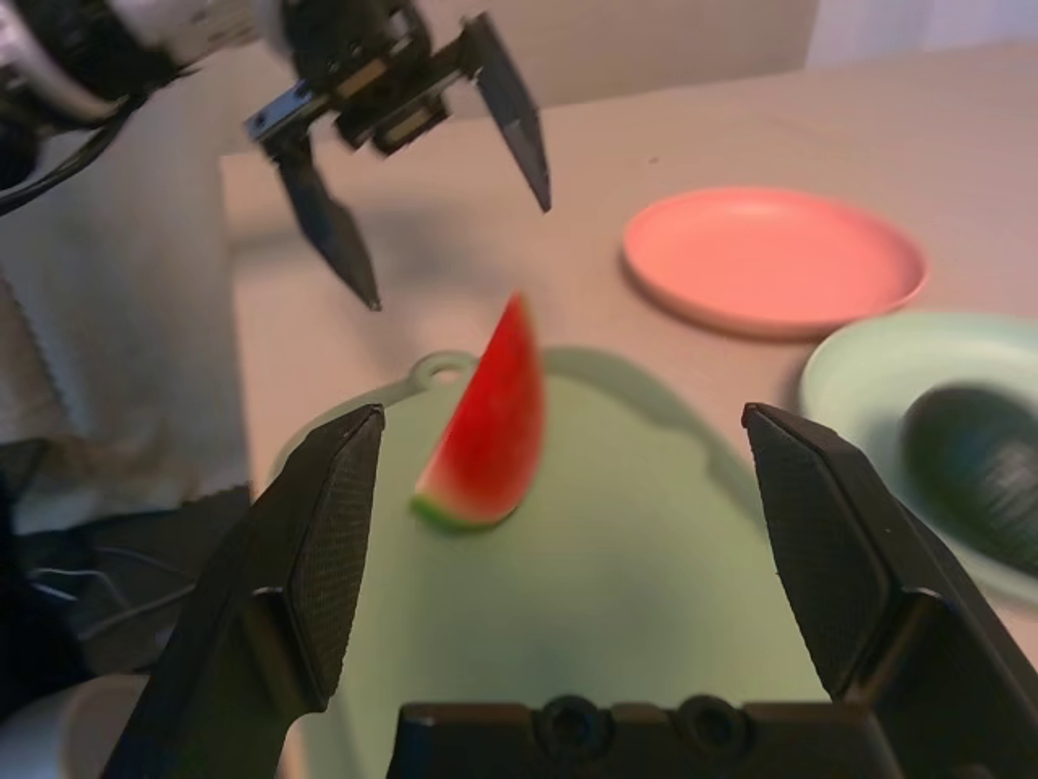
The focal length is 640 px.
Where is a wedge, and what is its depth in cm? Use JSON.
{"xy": [487, 426], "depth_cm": 26.6}
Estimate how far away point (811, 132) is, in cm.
62.6
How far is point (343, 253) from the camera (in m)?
0.284
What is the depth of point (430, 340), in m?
0.391
